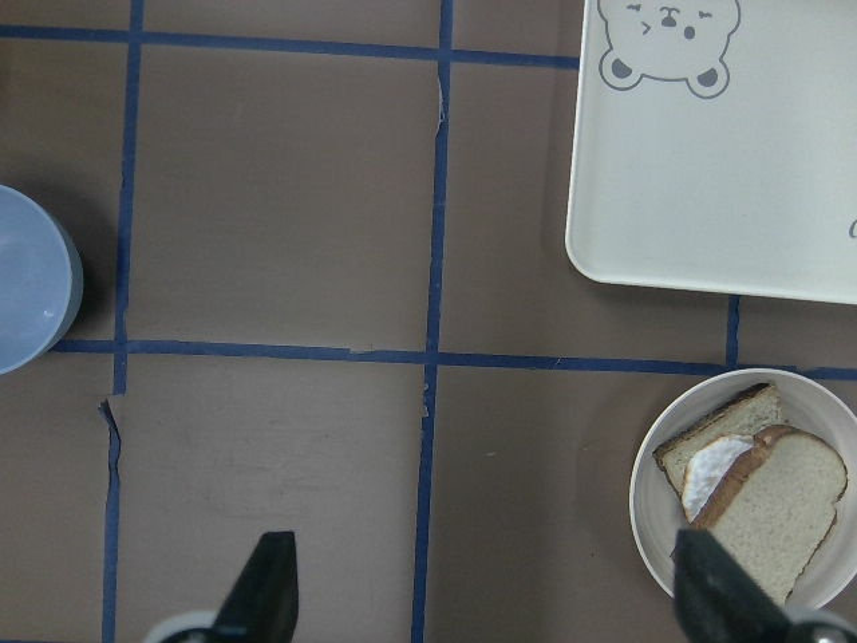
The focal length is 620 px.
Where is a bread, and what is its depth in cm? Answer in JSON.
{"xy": [754, 409], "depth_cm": 48.0}
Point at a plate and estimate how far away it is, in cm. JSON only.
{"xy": [813, 409], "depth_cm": 48.7}
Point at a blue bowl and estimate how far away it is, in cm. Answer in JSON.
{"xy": [40, 260], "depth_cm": 46.5}
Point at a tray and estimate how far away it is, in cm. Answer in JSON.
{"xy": [715, 157], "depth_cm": 49.3}
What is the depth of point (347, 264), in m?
0.484
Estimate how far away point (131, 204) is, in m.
0.477
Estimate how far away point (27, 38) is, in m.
0.473
